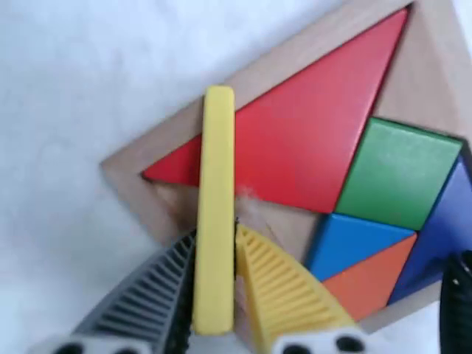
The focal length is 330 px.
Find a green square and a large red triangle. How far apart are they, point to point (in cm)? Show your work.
Green square: at (398, 173), depth ~ 11.3 cm
Large red triangle: at (295, 140), depth ~ 11.0 cm
Difference in the image plane ~ 3.7 cm
Depth difference = 11.3 - 11.0 = 0.3 cm
Distance = sqrt(difference in the image plane**2 + depth difference**2) = sqrt(3.7**2 + 0.3**2) = 3.7 cm
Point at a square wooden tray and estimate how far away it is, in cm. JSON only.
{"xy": [133, 173], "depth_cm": 11.5}
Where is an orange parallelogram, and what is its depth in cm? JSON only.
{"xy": [369, 285], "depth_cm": 12.9}
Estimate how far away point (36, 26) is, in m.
0.11
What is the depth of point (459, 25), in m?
0.10
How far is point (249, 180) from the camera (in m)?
0.11
